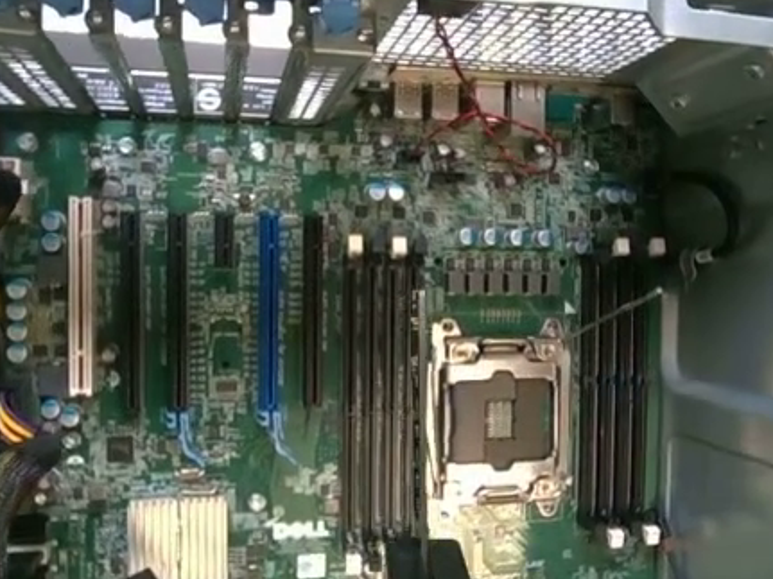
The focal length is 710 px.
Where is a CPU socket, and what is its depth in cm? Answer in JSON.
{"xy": [497, 391], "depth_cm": 35.3}
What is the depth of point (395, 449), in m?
0.343
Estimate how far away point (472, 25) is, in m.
0.258
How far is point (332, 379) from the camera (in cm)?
34.0
